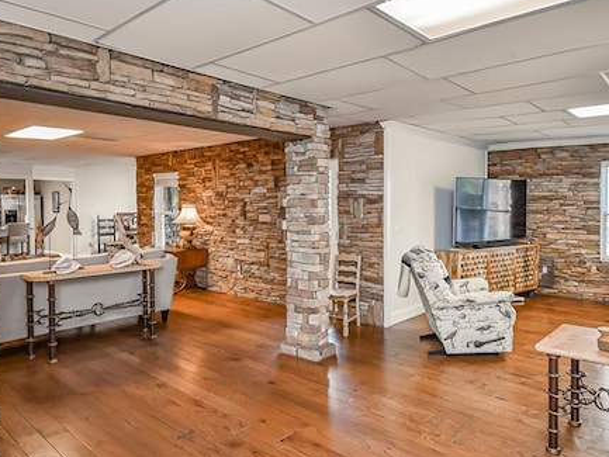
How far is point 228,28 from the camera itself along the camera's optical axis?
249 centimetres

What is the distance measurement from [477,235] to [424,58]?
374 centimetres

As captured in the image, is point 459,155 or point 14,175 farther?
point 14,175

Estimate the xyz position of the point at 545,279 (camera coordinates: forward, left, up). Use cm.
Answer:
(672, -373, -79)

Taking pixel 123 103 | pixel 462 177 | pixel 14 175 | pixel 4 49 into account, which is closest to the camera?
pixel 4 49

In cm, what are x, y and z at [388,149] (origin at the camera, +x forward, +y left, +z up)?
(523, -99, 91)

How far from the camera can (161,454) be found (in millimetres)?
2753

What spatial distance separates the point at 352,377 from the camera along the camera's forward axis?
3782 mm

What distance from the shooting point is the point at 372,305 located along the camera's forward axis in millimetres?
5410

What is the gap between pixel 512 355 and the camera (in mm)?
4133

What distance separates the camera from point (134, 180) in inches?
427

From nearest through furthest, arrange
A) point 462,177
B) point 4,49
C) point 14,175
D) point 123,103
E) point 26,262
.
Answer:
1. point 4,49
2. point 123,103
3. point 26,262
4. point 462,177
5. point 14,175

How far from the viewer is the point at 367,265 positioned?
5.44 m

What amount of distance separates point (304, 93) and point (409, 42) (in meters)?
1.38

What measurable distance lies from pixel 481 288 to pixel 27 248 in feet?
32.8

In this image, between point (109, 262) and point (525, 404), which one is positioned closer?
point (525, 404)

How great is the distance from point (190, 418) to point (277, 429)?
0.63 metres

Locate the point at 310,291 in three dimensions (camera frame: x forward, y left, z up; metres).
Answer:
(4.27, -0.07, -0.58)

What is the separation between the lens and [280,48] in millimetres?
2770

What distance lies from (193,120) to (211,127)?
0.28 m

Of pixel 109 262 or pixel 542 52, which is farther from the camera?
pixel 109 262

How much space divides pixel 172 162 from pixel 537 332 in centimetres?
644

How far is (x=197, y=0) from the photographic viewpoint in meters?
2.17
